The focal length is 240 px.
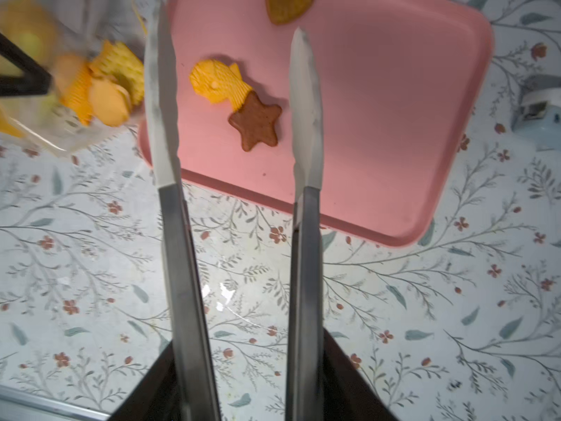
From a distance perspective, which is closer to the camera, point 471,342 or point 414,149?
point 414,149

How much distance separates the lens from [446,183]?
0.266 metres

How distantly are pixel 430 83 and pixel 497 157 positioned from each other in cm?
10.1

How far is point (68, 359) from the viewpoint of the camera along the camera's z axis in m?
0.253

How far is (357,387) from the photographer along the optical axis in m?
0.066

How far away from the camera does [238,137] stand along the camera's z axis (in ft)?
0.783

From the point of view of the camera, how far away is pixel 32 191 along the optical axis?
0.747 ft

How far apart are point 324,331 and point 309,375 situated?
0.028m

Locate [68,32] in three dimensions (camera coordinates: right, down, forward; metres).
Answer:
(-0.215, -0.169, 0.214)

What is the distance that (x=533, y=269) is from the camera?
0.285m

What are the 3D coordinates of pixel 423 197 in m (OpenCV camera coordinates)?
(0.146, -0.013, 0.262)

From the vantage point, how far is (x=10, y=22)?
0.207 m

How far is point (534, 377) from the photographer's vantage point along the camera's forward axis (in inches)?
11.84

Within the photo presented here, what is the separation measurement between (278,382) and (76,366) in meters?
0.239

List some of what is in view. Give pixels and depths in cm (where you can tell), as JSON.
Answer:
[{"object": "tray", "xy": [385, 109], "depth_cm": 24.8}, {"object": "desk", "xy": [75, 255], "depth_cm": 24.0}, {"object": "resealable bag", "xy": [39, 123]}]

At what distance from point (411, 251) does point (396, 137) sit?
11.5 cm

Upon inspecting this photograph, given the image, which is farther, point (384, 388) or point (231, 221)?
point (384, 388)

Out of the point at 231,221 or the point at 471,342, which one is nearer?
the point at 231,221
